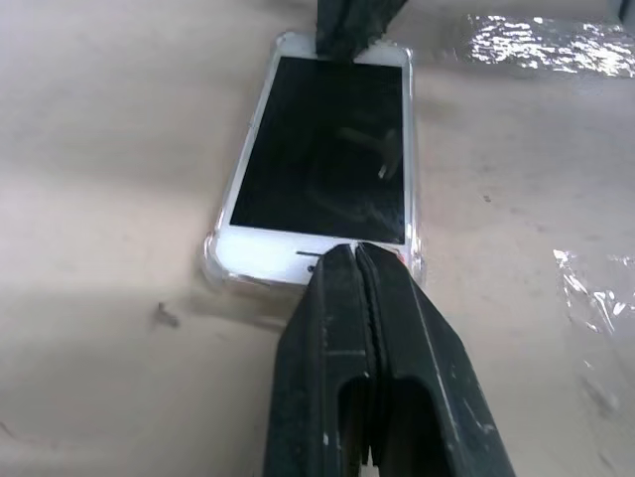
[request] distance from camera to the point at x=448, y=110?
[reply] I'd estimate 5.4 in.
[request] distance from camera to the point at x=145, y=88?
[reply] I'd estimate 5.6 in.
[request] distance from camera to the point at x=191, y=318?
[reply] I'd estimate 3.7 in.
